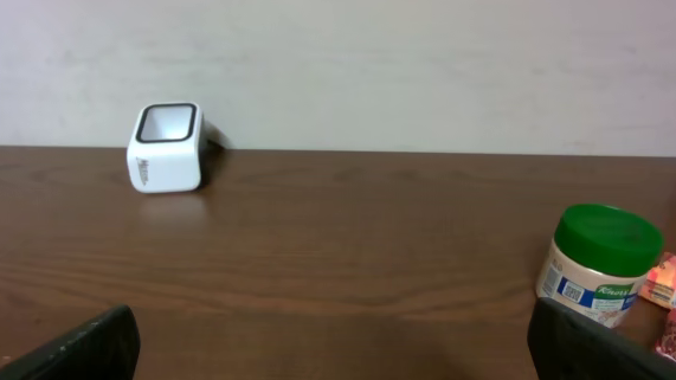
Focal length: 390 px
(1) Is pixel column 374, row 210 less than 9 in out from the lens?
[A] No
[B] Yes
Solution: A
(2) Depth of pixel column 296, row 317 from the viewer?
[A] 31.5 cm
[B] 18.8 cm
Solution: A
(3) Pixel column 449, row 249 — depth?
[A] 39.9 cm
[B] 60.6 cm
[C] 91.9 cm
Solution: A
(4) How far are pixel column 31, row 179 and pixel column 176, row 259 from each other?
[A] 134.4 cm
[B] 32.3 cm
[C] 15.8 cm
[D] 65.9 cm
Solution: B
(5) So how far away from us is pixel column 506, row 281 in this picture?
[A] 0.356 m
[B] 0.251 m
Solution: A
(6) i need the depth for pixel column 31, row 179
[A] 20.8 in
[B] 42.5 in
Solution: A
